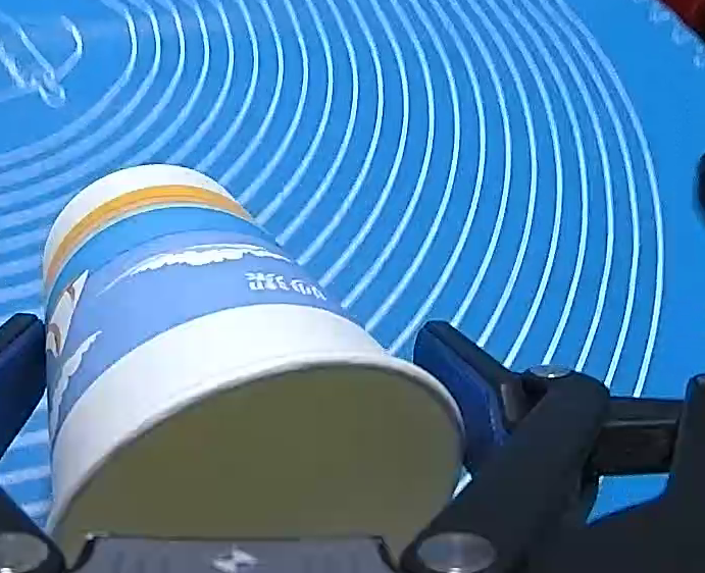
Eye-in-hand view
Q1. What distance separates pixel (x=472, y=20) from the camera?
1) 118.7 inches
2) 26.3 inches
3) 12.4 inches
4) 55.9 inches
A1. 3

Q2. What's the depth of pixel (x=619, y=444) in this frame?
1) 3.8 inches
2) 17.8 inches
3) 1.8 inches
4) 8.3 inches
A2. 1

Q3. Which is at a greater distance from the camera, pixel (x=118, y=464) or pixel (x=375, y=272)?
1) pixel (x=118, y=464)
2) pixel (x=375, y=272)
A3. 2

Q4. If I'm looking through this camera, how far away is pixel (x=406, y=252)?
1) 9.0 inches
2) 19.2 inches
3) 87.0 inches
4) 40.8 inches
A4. 1

